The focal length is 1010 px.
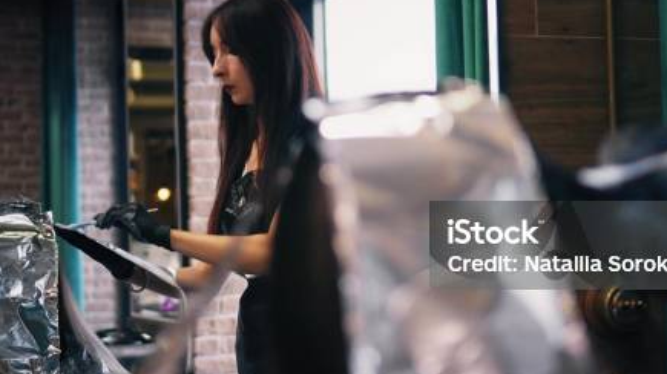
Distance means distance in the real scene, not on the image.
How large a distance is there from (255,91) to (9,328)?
957 mm

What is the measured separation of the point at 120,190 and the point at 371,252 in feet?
20.1

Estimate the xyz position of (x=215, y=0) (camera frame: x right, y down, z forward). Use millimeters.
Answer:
(-498, -786, 4231)

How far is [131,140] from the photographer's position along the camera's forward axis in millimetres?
5895

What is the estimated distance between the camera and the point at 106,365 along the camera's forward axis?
1.63 meters

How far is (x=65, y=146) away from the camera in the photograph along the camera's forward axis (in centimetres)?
627

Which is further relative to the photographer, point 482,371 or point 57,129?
point 57,129

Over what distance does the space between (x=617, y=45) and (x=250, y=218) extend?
2.85ft

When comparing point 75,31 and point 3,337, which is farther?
point 75,31

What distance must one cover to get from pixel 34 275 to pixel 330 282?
2.85 feet

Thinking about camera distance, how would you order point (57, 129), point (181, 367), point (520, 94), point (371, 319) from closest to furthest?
point (371, 319), point (520, 94), point (181, 367), point (57, 129)

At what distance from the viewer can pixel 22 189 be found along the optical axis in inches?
258

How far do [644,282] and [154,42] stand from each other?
4713 mm

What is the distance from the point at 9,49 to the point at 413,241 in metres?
6.35

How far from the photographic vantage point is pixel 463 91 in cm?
78

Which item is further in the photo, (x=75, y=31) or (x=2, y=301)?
(x=75, y=31)

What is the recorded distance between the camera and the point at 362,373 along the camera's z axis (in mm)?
689

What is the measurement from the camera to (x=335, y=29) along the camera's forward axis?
13.8 feet

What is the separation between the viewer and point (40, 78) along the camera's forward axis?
6.67 metres

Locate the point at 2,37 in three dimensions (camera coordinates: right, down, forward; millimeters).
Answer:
(-2161, -976, 6566)

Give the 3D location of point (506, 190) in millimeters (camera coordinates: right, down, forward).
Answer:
(128, 3, 744)

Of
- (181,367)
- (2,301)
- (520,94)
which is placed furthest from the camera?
(181,367)

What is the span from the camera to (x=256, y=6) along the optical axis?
2.27 meters
